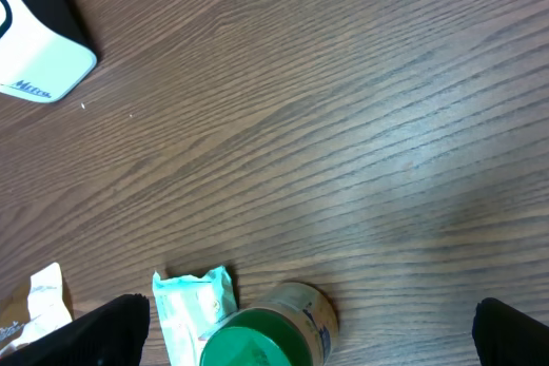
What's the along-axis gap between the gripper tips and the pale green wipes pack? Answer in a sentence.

The axial distance from the jaws to the pale green wipes pack is 0.138 m.

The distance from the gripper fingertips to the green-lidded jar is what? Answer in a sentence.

The separation between the fingertips and the green-lidded jar measures 0.107 m.

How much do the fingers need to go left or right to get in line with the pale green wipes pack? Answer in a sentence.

For the fingers to line up with the pale green wipes pack, the hand should shift 0.095 m left.

